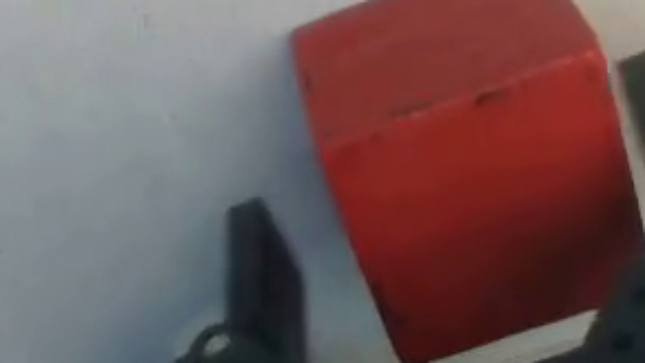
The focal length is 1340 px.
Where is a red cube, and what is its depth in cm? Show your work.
Location: (462, 118)
Endpoints: (339, 205), (611, 106)
Apparent size = √((611 − 339)² + (205 − 106)²) = 289 px
True size ≈ 4.7 cm
Distance from the camera = focal length × true size / apparent size = 1340 × 4.7 / 289 = 21.8 cm
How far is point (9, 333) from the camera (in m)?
0.294
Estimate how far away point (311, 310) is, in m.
0.297
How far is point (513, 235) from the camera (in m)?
0.231
